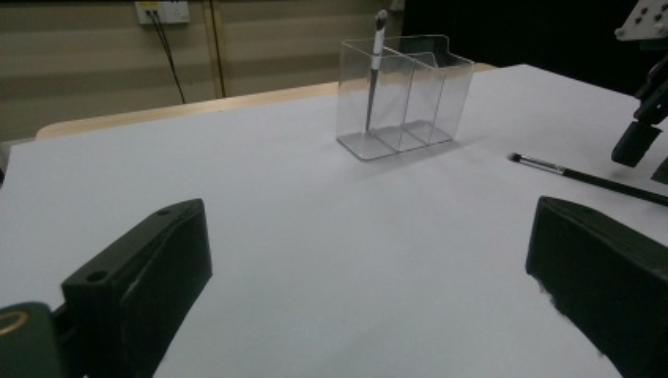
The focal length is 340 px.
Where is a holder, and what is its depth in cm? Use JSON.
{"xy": [426, 74], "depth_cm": 31.1}
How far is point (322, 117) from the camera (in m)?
0.42
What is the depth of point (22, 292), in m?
0.20
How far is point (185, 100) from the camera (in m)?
1.42
